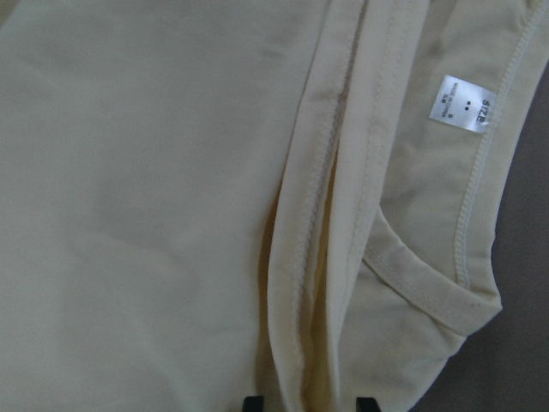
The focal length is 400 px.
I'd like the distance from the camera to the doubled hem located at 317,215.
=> About 16.4 cm from the camera.
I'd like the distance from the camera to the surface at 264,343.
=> About 16.8 cm from the camera.
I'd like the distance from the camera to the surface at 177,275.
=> About 16.9 cm from the camera.
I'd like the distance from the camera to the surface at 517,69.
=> About 18.3 cm from the camera.
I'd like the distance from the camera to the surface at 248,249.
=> About 17.0 cm from the camera.
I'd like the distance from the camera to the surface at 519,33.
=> About 18.4 cm from the camera.
